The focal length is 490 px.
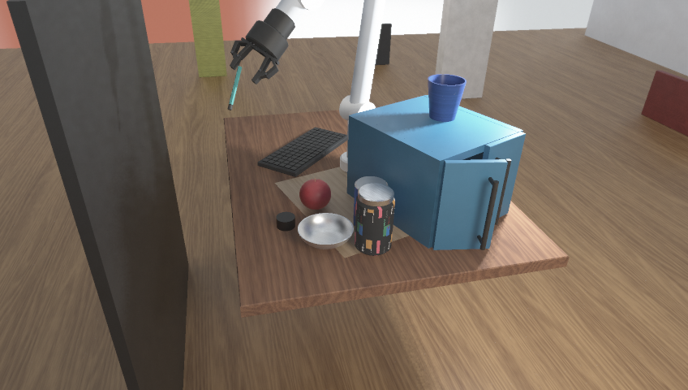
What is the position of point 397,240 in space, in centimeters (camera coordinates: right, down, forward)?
(12.0, 10.0, 107.5)

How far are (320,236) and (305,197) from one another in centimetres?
11.7

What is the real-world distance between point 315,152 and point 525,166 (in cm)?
176.8

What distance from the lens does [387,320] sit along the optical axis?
1712mm

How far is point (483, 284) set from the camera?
1.886m

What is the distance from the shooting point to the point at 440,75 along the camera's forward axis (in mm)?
1134

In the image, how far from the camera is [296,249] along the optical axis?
1.040 m

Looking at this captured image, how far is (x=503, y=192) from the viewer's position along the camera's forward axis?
41.15 inches

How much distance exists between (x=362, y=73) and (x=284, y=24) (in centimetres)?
27.5

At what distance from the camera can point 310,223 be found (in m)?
1.089

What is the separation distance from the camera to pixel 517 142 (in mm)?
1062

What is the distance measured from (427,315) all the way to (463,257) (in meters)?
0.772

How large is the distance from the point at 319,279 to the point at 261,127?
0.793 meters

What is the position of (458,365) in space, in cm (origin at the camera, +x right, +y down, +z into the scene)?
(36.7, 54.3, 154.9)

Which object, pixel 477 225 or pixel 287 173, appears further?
pixel 287 173

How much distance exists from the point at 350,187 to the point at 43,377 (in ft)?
3.694

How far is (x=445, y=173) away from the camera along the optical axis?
0.947 metres

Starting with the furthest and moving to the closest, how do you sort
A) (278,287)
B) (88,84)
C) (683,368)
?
1. (683,368)
2. (278,287)
3. (88,84)

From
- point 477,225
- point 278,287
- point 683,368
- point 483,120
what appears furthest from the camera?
point 683,368

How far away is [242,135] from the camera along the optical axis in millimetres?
1554

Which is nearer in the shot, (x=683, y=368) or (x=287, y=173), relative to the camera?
(x=287, y=173)

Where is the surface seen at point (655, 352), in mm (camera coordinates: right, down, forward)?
(1036, 521, 1611)
